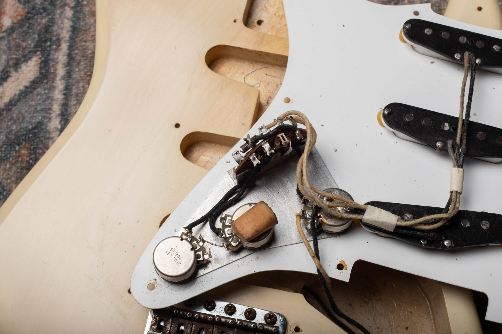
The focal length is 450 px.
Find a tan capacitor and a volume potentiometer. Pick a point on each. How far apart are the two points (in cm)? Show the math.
Tan capacitor: at (254, 222), depth ≈ 23.2 cm
Volume potentiometer: at (179, 257), depth ≈ 24.1 cm
Gap in the image plane ≈ 4.5 cm
Depth gap = 24.1 − 23.2 = 0.9 cm
Total distance = √(gap in the image plane² + depth gap²) = √(4.5² + 0.9²) = 4.6 cm
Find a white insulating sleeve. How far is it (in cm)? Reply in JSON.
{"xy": [380, 218], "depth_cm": 23.8}
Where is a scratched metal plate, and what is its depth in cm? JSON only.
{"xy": [274, 197], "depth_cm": 26.1}
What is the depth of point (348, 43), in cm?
30.2
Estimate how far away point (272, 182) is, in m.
0.264
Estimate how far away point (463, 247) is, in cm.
25.1
